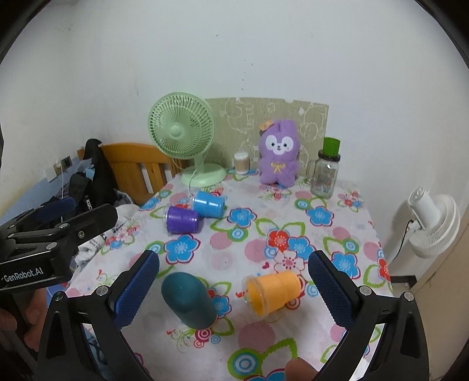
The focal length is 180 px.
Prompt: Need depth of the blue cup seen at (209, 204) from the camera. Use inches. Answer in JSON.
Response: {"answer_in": 17.6}

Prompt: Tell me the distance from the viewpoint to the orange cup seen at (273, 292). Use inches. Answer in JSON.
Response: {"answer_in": 9.2}

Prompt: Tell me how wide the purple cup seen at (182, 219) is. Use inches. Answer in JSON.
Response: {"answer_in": 3.1}

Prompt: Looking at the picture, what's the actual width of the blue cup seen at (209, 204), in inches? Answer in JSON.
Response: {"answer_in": 3.3}

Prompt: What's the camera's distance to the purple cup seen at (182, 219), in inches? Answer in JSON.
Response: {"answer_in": 15.9}

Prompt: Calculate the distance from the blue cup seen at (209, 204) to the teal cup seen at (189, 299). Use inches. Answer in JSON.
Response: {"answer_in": 11.1}

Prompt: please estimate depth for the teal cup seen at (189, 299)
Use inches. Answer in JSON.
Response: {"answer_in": 7.4}

